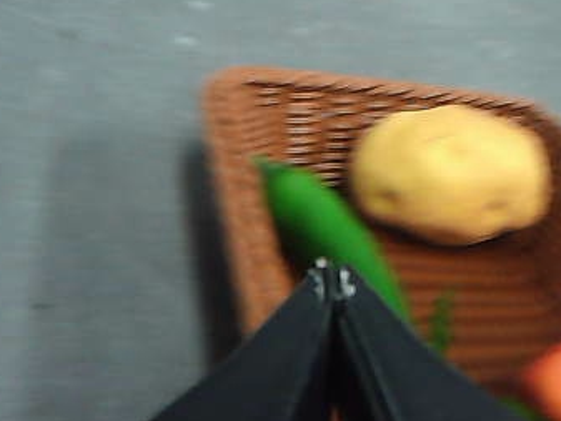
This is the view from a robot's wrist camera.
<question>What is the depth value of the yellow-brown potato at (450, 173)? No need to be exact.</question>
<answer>13 inches.</answer>
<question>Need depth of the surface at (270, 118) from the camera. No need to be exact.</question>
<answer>14 inches.</answer>
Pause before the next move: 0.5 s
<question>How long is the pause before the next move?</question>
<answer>The pause before the next move is 0.5 s.</answer>
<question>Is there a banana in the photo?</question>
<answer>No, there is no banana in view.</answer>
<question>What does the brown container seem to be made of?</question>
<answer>Woven wicker or wicker-look plastic</answer>
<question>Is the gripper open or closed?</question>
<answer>The gripper looks closed, with its tips together.</answer>
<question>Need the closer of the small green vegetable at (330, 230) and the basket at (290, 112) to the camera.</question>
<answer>The small green vegetable.</answer>
